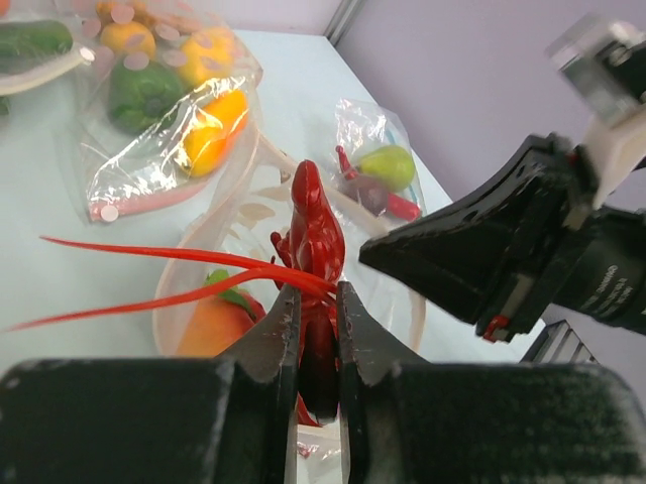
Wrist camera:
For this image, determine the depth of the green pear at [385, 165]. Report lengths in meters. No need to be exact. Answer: The depth is 0.58 m.
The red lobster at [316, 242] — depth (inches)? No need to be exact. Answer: 6 in, roughly.
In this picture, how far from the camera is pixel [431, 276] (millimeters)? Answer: Maybe 227 mm.
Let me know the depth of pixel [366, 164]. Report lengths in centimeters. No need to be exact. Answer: I'd estimate 58 cm.
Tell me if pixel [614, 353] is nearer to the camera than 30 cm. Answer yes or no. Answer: no
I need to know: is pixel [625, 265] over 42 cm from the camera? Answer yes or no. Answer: no
